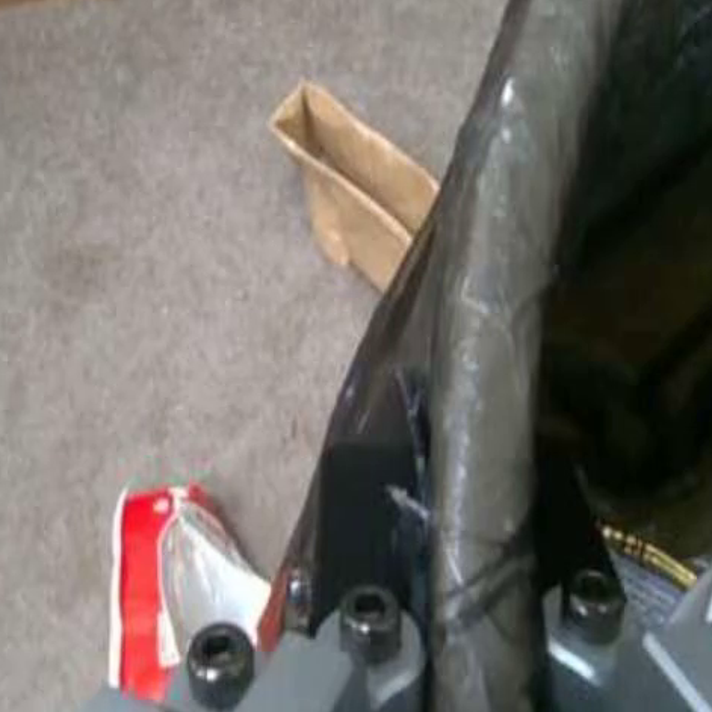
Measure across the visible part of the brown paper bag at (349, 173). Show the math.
True size ≈ 7.9 cm
Edge pixels: (311, 223), (380, 135)
Size in the image = √((380 - 311)² + (223 - 135)²) = 112 px
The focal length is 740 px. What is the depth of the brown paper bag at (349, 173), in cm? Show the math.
Distance from the camera = focal length × true size / size in the image = 740 × 7.9 / 112 = 52.2 cm
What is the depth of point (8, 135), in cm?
68.1
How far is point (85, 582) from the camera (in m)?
0.511
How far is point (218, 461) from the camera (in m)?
0.531
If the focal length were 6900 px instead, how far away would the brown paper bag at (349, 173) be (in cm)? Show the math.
Distance from the camera = focal length × true size / size in the image = 6900 × 7.9 / 112 = 486.7 cm
